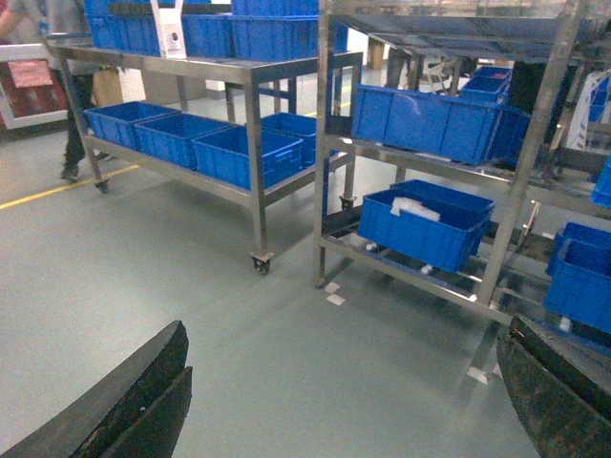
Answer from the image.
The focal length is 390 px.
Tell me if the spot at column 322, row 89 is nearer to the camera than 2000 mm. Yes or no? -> yes
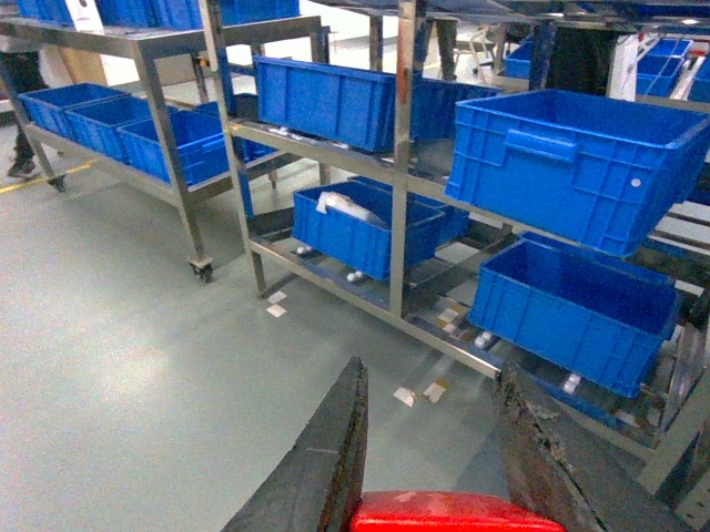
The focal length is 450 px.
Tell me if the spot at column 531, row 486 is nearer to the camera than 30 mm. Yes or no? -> no
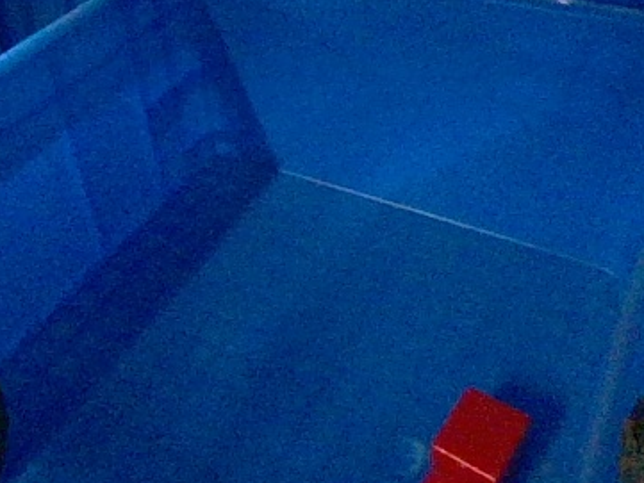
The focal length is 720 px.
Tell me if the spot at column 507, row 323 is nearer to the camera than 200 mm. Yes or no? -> no
